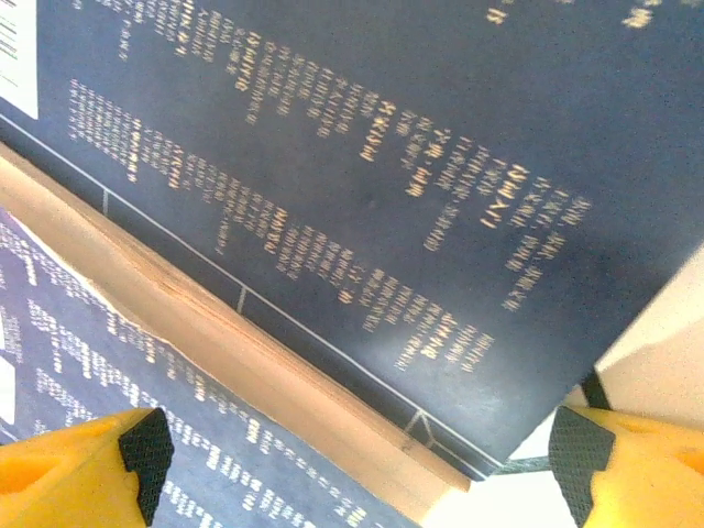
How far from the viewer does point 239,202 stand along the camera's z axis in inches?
3.60

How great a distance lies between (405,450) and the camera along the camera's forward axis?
92 mm

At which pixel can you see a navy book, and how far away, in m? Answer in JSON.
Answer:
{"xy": [362, 198], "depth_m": 0.079}

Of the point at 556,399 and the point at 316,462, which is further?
the point at 316,462

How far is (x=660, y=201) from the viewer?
6.1cm

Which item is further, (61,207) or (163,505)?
(163,505)

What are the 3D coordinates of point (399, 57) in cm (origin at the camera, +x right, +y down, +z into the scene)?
(0.8, -3.4, 6.9)

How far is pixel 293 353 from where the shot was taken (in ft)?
0.32

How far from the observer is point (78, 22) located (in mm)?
96

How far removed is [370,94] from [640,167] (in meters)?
0.04

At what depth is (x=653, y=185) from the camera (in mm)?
61

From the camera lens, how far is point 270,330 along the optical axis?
0.327 ft

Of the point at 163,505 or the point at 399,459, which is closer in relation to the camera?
the point at 399,459

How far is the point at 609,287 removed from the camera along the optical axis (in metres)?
0.07

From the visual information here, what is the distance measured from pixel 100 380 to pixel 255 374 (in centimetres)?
5.9

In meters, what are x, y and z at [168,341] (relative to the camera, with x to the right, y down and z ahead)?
(-0.044, 0.018, 0.105)

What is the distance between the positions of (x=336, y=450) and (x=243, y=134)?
7.1 centimetres

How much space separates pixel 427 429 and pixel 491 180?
0.176 ft
